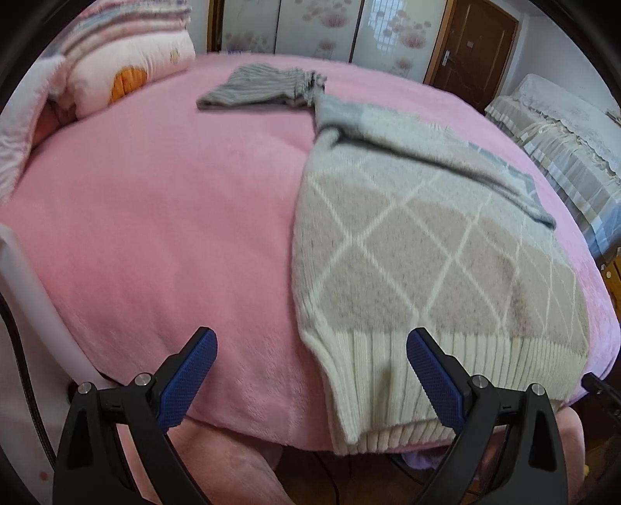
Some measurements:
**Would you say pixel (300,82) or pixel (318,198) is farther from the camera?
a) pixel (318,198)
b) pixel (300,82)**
b

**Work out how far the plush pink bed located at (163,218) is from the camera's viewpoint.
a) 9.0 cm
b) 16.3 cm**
b

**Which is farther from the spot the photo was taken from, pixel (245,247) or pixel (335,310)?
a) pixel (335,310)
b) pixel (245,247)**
b

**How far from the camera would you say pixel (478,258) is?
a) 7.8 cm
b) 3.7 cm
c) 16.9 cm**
c

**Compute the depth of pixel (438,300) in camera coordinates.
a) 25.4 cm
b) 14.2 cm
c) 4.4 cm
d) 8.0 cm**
b

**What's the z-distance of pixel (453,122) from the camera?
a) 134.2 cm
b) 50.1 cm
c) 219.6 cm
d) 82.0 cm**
b

